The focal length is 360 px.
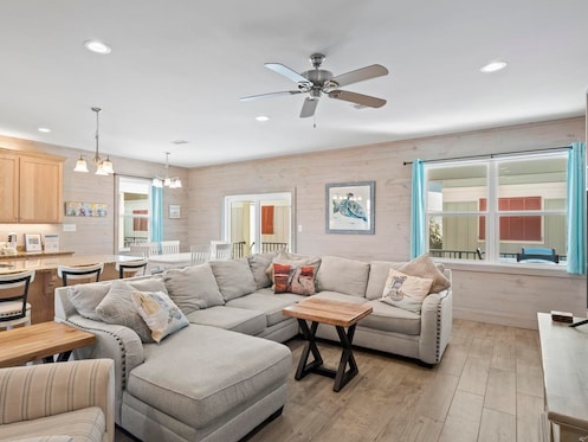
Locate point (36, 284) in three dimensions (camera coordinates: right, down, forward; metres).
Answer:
(-2.78, 0.69, 3.65)

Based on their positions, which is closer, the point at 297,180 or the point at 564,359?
the point at 564,359

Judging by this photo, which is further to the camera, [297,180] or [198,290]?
[297,180]

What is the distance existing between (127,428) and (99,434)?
25.6 inches

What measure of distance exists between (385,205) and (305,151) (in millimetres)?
1698

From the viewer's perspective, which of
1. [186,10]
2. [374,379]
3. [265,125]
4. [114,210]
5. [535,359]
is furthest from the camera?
[114,210]

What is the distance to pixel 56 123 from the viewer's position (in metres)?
4.40

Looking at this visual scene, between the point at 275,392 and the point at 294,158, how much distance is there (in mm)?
5010

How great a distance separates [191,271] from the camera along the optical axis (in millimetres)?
3518

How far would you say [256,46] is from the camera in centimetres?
260

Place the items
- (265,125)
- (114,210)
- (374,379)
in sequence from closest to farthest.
1. (374,379)
2. (265,125)
3. (114,210)

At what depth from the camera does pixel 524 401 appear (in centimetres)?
288

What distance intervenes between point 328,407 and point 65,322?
1996mm

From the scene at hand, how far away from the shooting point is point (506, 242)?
5195 millimetres

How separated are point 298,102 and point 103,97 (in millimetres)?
2016

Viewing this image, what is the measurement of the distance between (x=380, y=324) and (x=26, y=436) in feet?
9.95

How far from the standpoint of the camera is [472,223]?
540 centimetres

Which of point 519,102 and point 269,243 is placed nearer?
point 519,102

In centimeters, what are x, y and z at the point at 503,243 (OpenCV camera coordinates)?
(285, 31, 520)

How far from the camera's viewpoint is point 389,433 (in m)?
2.38

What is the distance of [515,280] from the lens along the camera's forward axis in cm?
495

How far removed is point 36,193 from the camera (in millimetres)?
5157

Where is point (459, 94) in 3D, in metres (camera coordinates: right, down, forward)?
(1.62, -1.25, 3.73)
